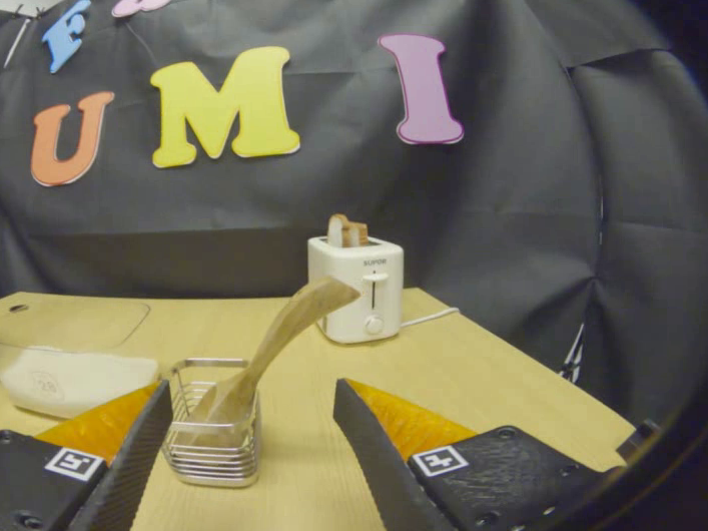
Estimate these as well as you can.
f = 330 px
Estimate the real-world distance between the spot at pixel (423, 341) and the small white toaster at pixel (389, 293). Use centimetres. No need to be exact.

11

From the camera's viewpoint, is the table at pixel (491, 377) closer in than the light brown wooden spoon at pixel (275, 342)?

No.

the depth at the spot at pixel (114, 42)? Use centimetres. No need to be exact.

56

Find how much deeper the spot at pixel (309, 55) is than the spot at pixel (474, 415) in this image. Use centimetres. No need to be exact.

28

